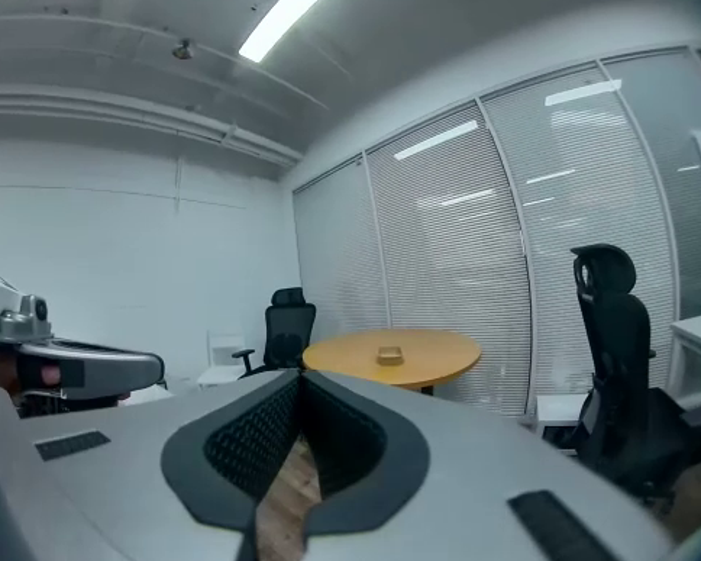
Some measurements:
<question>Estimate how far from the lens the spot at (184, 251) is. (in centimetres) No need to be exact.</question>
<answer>157</answer>
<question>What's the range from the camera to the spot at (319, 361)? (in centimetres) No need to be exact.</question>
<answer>106</answer>
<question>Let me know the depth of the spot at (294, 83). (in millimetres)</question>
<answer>1823</answer>
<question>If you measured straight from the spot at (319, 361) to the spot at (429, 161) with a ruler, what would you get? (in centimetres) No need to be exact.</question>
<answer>155</answer>
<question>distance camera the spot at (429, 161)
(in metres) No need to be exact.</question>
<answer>1.50</answer>
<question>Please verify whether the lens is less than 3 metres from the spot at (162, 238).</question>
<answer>Yes</answer>
